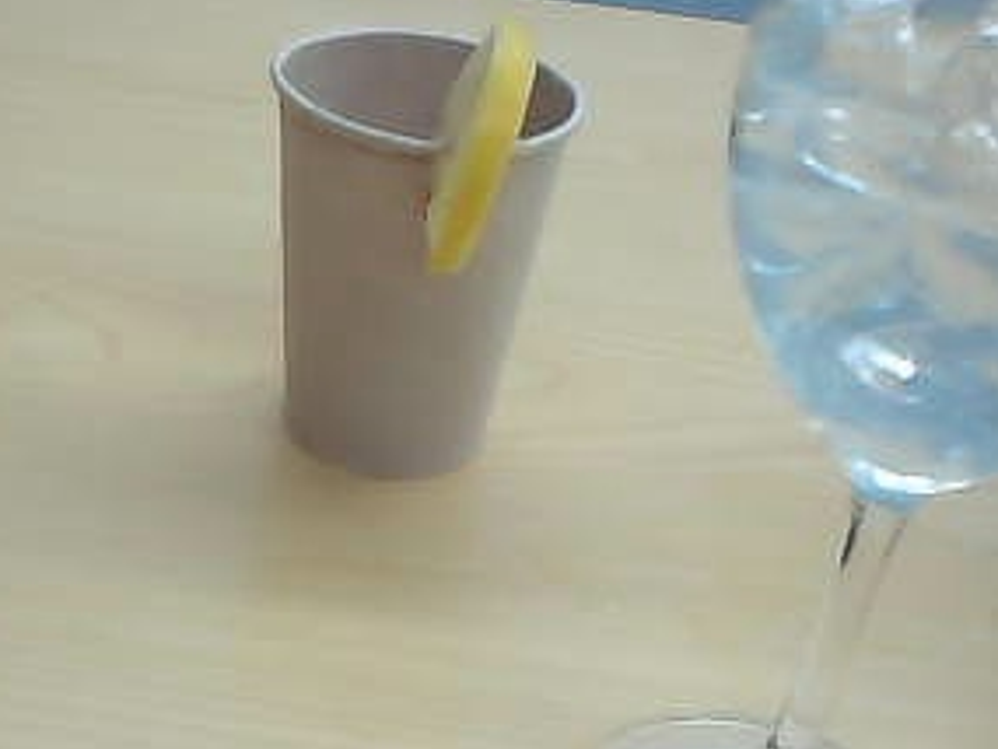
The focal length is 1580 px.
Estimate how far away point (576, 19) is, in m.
0.728
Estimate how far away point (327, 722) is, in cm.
31.9
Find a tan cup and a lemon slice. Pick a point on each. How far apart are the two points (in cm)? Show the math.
Tan cup: pixel (397, 348), depth ~ 37.0 cm
Lemon slice: pixel (481, 113), depth ~ 30.8 cm
Gap in the image plane ~ 4.3 cm
Depth gap = 37.0 - 30.8 = 6.2 cm
Distance = sqrt(gap in the image plane**2 + depth gap**2) = sqrt(4.3**2 + 6.2**2) = 7.5 cm
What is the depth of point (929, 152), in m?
0.201
